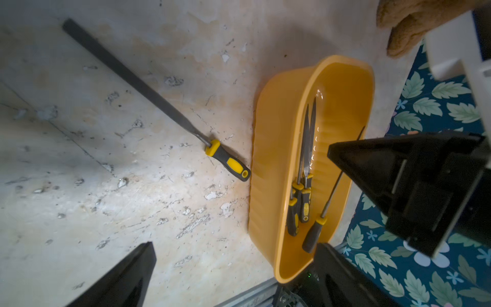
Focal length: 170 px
distance from fingertips to the shallow yellow-orange tray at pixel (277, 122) (centimetres): 10.9
